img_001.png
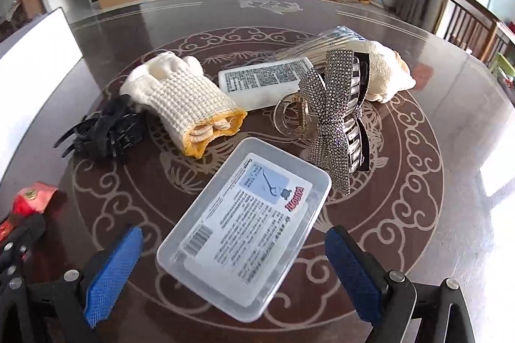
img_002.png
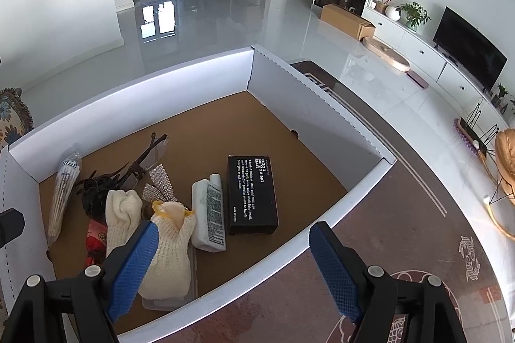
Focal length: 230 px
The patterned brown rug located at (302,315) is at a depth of 215 mm.
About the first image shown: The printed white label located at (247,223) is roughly 43 mm across.
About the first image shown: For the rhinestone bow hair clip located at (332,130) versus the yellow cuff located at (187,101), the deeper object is the yellow cuff.
